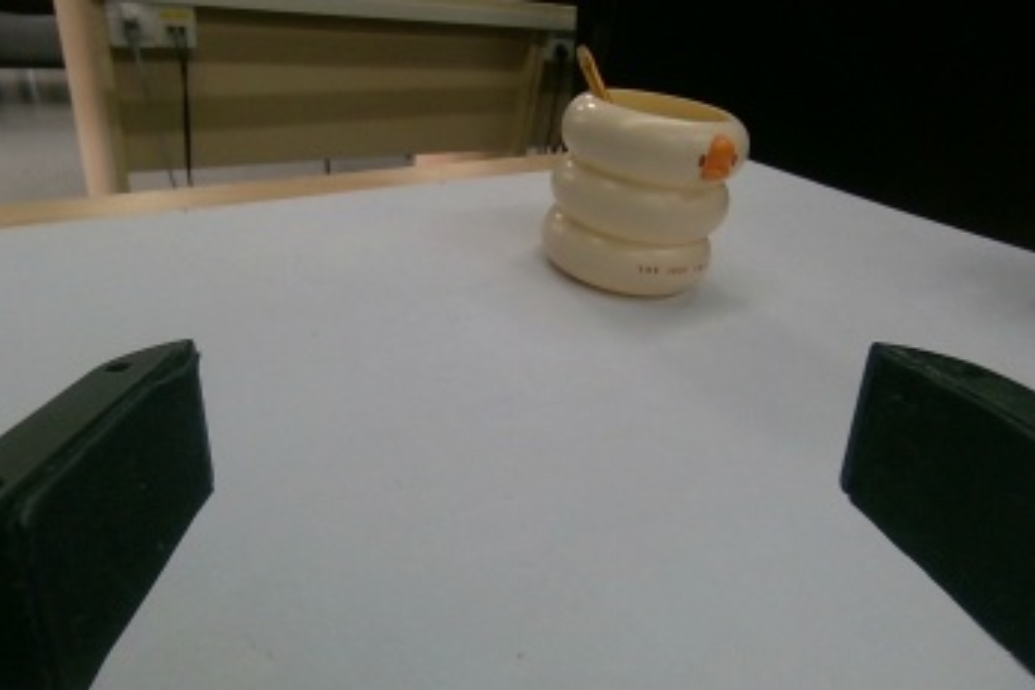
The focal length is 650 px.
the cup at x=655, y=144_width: 10 cm
